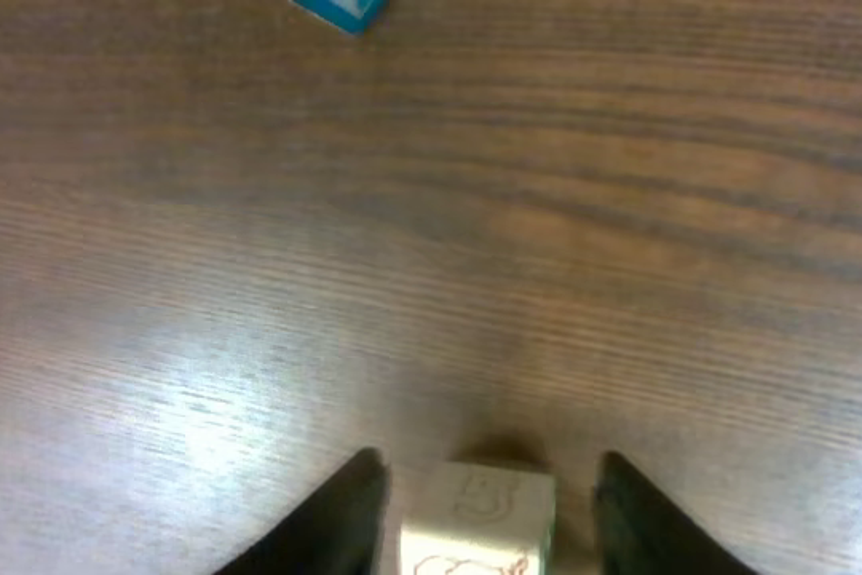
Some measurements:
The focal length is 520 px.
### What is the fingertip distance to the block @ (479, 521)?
0.02 meters

